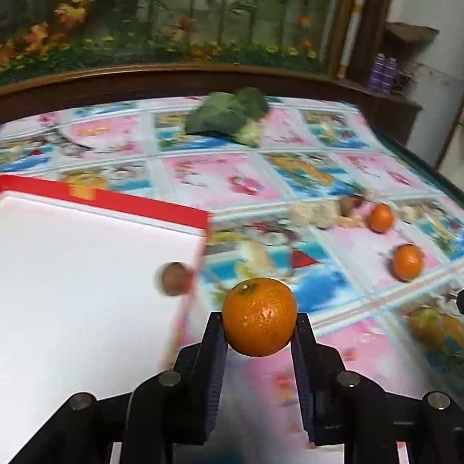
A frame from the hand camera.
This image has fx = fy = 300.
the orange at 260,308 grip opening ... 27 mm.
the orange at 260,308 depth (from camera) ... 104 mm.
